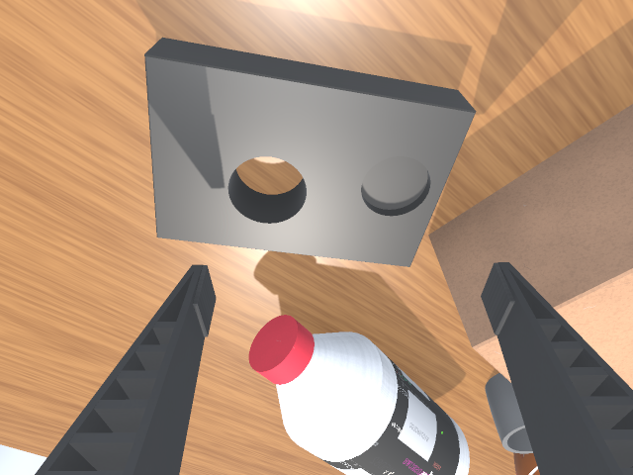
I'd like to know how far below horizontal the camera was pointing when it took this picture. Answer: 52 deg.
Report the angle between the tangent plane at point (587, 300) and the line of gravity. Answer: 88 deg.
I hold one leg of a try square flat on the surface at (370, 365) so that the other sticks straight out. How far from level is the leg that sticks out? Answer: 5 deg.
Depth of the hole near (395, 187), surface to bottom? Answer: 0.2 inches.
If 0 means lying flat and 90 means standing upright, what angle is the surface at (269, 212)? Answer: 90 deg.
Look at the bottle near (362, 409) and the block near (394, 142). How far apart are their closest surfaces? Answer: 1.4 inches.
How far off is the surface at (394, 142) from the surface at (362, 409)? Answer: 4.9 inches.
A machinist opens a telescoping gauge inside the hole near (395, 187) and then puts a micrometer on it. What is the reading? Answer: 1.0 inches.
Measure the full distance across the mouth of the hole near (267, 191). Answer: 1.2 inches.
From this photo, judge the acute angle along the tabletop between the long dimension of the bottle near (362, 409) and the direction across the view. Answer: 54 deg.
